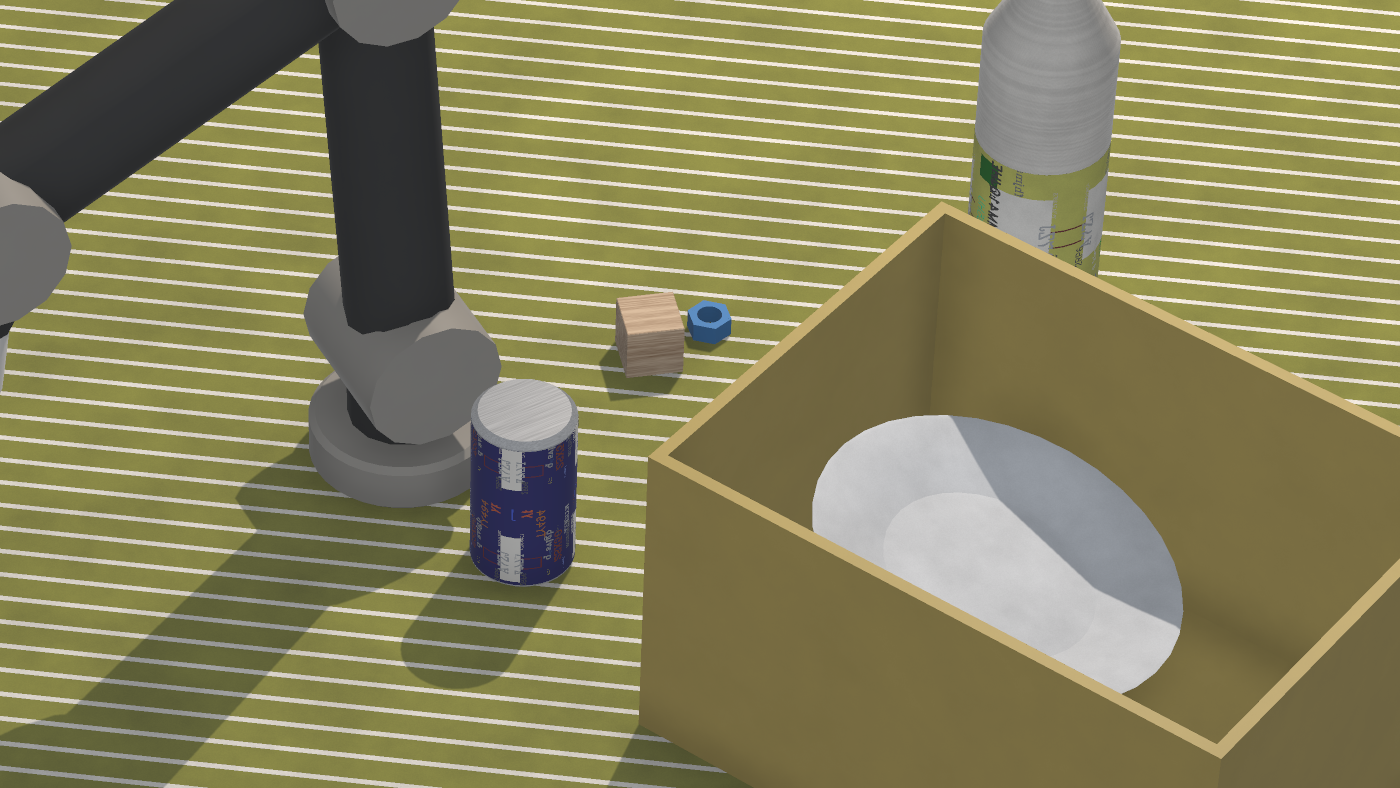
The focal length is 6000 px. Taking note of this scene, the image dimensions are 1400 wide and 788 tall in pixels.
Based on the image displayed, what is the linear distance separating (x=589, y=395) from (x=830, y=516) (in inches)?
13.11

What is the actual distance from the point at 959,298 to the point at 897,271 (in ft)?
0.228

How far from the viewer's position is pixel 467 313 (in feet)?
12.296

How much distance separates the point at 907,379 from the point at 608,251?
0.321m

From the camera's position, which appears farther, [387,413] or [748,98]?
[748,98]

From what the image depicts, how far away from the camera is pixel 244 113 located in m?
4.083

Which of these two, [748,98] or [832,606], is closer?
[832,606]

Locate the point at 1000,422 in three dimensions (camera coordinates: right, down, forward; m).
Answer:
(0.188, 0.018, 3.756)

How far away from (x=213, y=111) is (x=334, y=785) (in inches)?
16.31

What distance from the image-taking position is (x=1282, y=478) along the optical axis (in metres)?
3.624

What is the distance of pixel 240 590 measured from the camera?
3732mm

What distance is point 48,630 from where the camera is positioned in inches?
145.65

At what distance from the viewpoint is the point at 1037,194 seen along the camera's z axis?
382.8 cm

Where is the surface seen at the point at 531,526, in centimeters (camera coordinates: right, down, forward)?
(-10.4, 8.2, 370.3)

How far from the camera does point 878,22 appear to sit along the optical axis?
4181mm

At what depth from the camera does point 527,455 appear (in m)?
3.663
